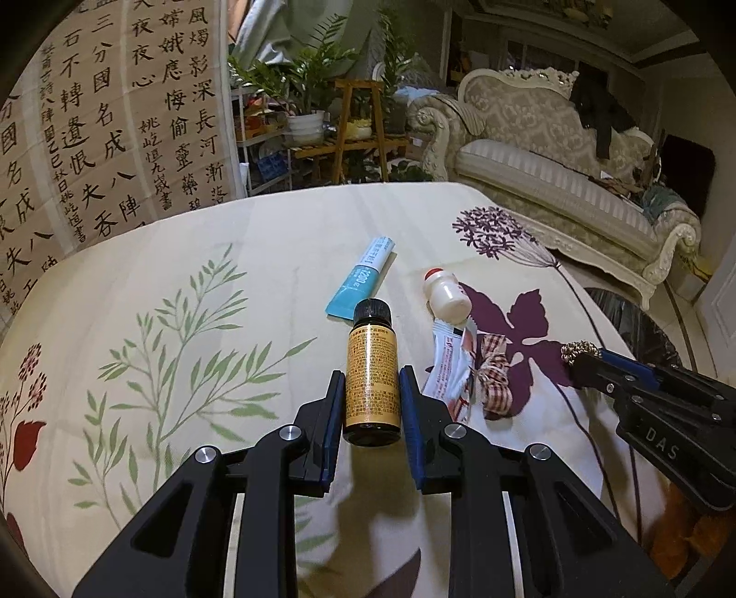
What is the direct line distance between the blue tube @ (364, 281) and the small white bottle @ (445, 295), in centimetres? That's roughly 6 centimetres.
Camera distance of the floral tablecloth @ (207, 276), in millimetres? It's about 216 millimetres away.
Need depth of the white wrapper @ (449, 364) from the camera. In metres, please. Close to 0.15 metres.
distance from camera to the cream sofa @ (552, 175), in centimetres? 112 centimetres or so.
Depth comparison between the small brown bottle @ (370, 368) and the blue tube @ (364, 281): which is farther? My answer is the blue tube.
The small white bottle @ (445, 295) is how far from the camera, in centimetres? Somewhere near 18 centimetres.
